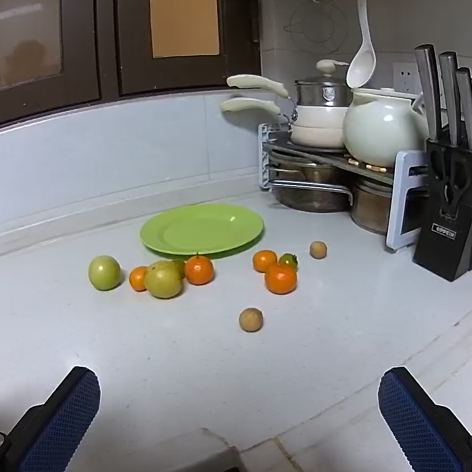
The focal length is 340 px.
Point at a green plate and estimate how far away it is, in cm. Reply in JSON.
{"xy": [190, 230], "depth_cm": 63.0}
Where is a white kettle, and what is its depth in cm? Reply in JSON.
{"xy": [386, 121], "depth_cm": 46.1}
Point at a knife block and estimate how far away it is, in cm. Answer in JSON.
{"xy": [456, 238], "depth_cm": 42.3}
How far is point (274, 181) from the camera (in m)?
0.652
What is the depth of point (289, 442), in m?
0.252
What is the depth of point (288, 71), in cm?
72.8
